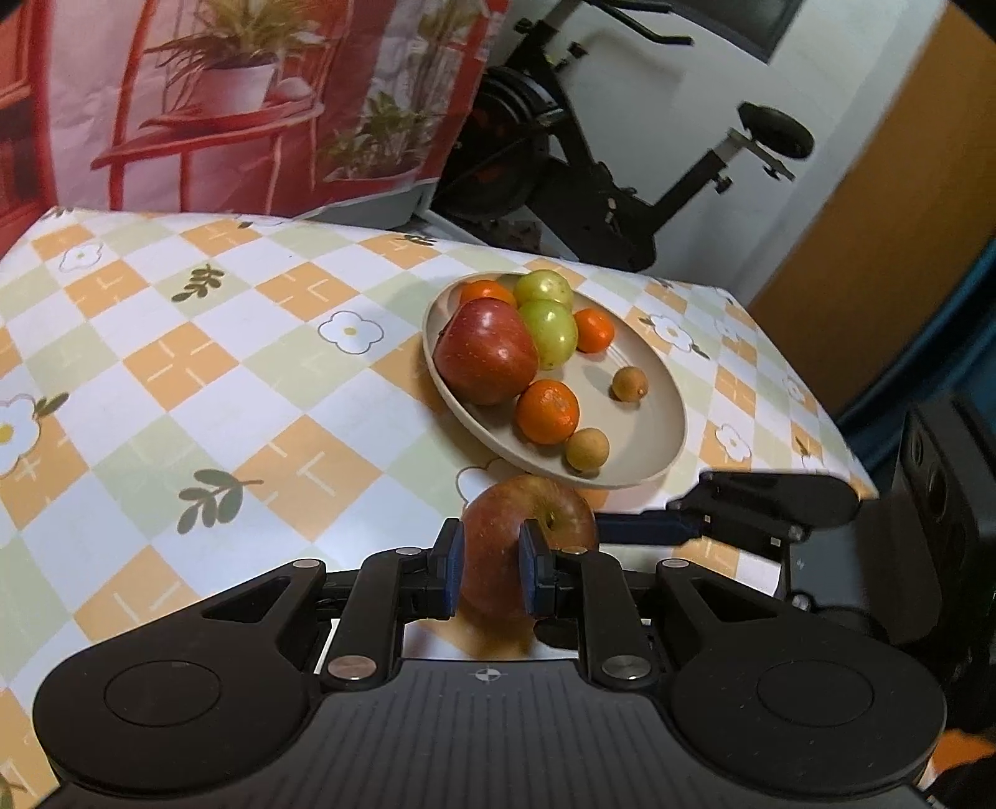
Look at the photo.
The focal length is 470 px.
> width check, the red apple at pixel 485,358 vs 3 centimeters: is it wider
yes
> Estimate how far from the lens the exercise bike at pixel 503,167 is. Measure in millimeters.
about 1194 millimeters
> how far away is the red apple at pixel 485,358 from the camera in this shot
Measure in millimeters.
about 243 millimeters
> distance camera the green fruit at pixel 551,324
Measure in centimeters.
about 29.7 centimeters
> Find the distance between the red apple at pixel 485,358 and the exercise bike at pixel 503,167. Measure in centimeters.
about 117.8 centimeters
